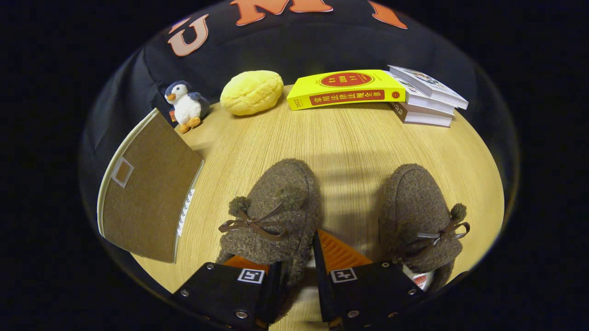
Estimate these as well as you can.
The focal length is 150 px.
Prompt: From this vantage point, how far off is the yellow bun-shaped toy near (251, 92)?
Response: Roughly 28.8 centimeters

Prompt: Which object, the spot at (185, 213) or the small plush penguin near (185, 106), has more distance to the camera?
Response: The small plush penguin near (185, 106)

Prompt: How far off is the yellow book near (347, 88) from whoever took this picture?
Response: Roughly 25.4 centimeters

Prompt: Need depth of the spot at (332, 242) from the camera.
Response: Roughly 11.3 centimeters

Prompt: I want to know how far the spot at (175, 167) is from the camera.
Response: Roughly 20.9 centimeters

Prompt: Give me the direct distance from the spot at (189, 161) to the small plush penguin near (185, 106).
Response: Roughly 31.2 centimeters

